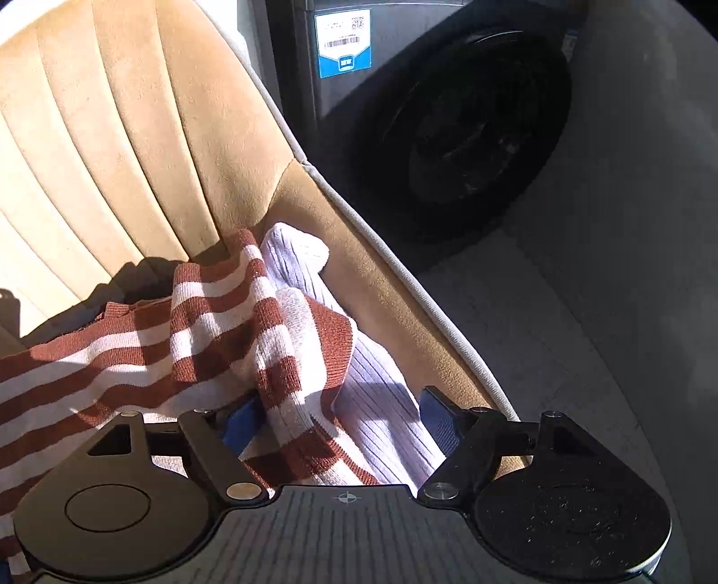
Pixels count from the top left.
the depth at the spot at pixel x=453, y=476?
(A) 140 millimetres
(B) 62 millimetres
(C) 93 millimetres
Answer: B
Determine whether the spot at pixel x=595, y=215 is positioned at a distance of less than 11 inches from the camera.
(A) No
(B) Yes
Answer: A
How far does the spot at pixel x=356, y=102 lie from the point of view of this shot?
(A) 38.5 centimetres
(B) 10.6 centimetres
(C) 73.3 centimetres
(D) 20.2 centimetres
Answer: A
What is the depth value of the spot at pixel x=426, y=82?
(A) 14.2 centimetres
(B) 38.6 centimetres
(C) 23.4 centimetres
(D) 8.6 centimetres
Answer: B
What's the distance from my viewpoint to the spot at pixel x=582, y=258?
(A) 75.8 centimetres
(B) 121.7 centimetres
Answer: A
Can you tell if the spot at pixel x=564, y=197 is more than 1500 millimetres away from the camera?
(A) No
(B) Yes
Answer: A
